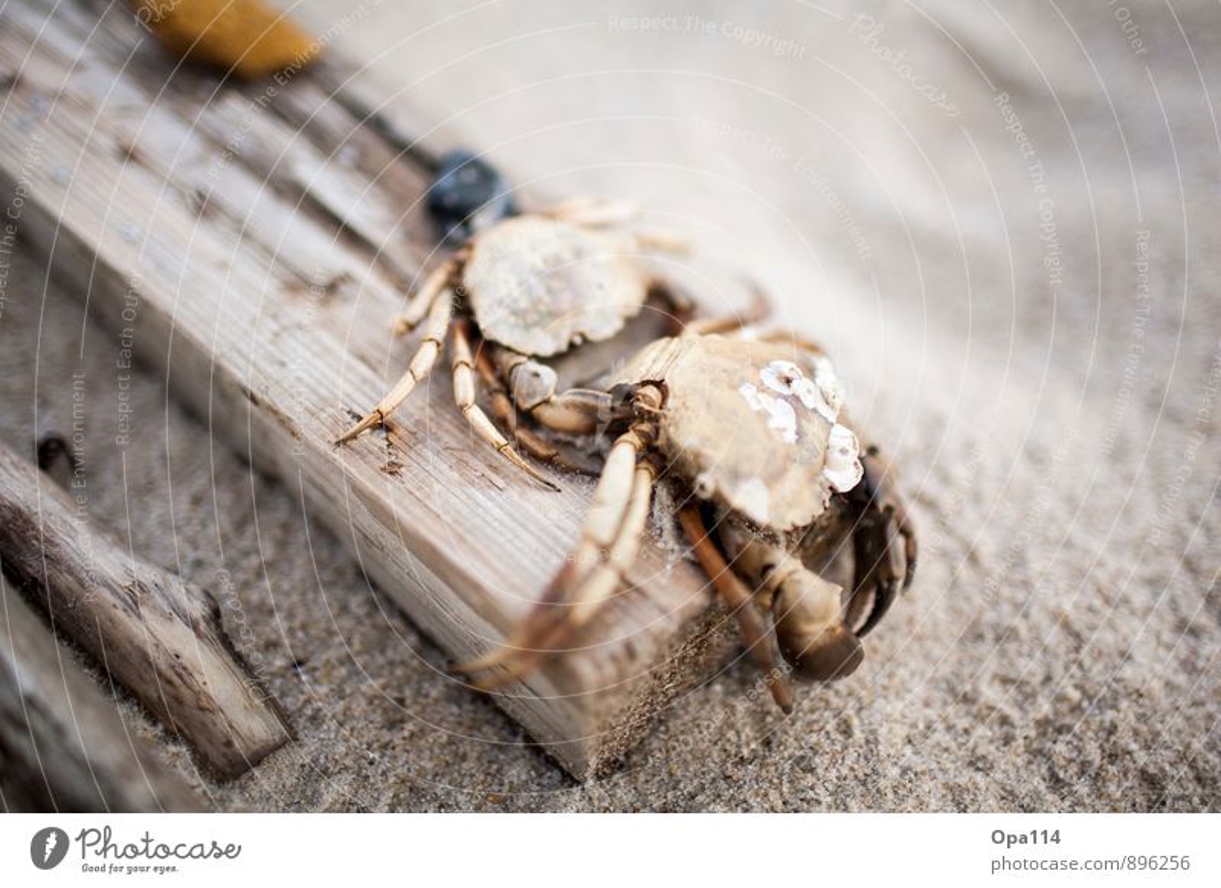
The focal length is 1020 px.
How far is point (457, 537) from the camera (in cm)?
20.3
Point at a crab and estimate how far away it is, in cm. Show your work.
Position in the image: (751, 502)
Opposite edges: (458, 667), (875, 452)
Span in pixels = √((875 − 458)² + (667 − 452)²) = 469 px
True span ≈ 9.5 cm
Distance from the camera = focal length × true span / span in pixels = 1020 × 9.5 / 469 = 20.7 cm
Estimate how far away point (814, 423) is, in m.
0.21
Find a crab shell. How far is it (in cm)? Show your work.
Position in the image: (751, 424)
Opposite edges: (644, 348), (843, 492)
Span in pixels = √((843 − 644)² + (492 − 348)²) = 246 px
True span ≈ 5.0 cm
Distance from the camera = focal length × true span / span in pixels = 1020 × 5.0 / 246 = 20.7 cm
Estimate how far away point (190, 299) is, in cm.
24.0
